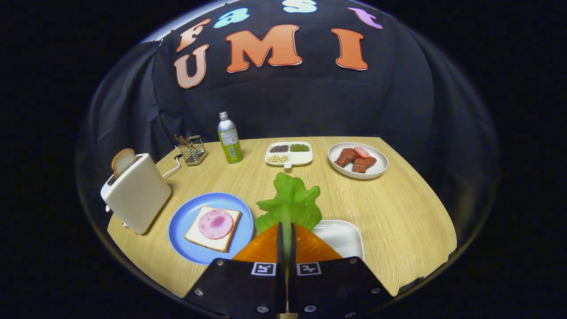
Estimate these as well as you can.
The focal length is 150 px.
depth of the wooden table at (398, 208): 10.4 inches.
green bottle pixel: (229, 138)
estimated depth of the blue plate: 9.8 inches.
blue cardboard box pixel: Not in frame.
